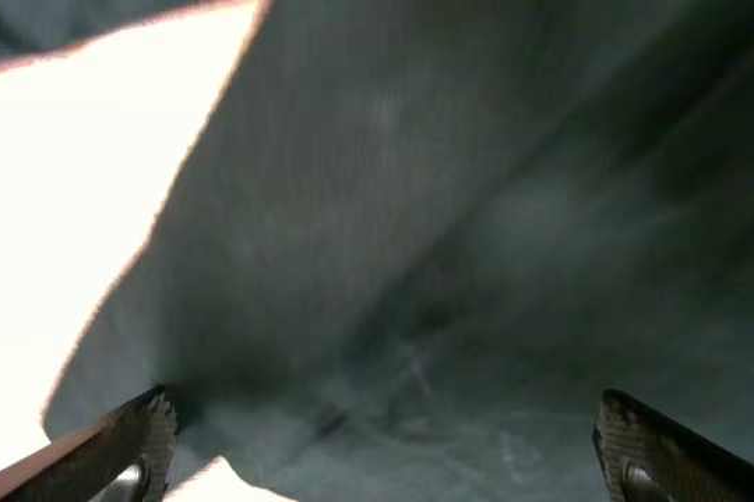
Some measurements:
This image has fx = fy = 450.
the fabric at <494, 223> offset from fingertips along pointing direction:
0.036 m
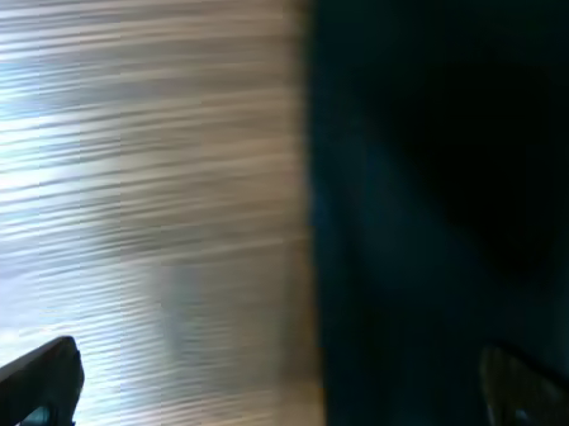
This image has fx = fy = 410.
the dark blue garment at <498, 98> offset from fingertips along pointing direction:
0.060 m
